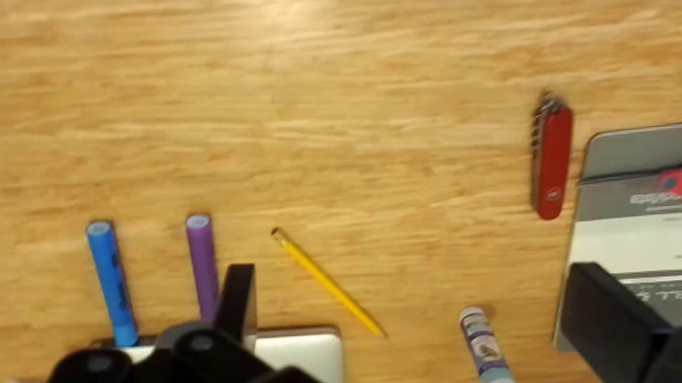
| distance from the blue marker located at column 112, row 280 to the purple marker located at column 201, row 260 | 7.1 cm. |
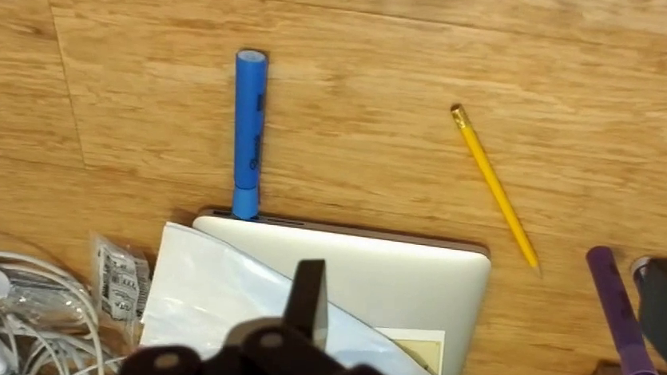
| distance from the silver laptop located at column 410, row 270 to the blue marker located at column 250, row 126 | 15.2 cm. |
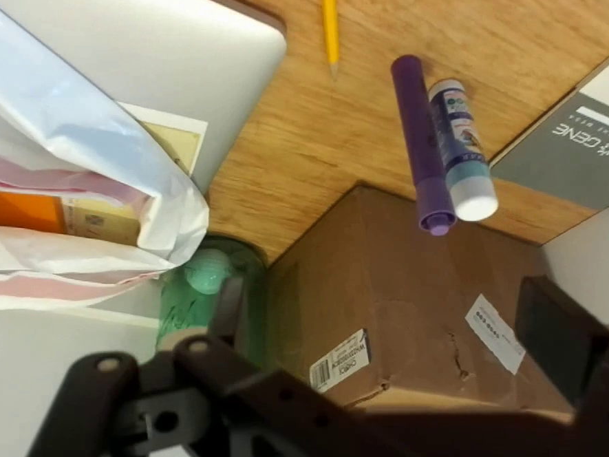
| distance from the spot at pixel column 68, row 46 to the cardboard box located at column 394, row 277 | 25.2 cm. |
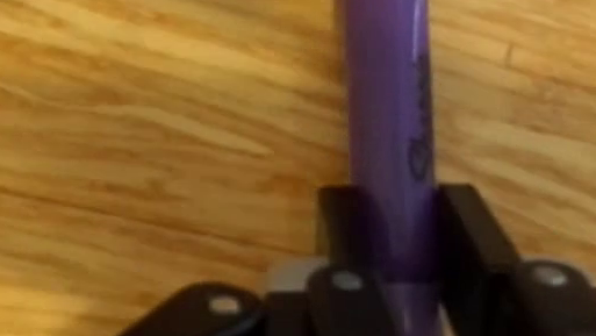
| distance from the spot at pixel column 130, row 316 to the purple marker located at column 387, row 48 | 7.9 cm. |
